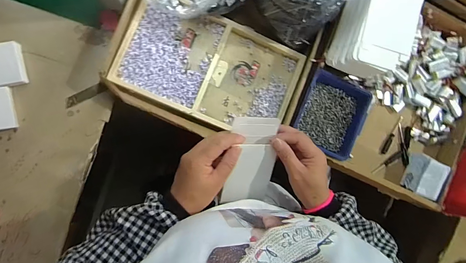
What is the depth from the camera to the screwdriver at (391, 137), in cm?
64.3
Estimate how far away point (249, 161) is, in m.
0.421
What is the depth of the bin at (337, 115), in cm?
57.4
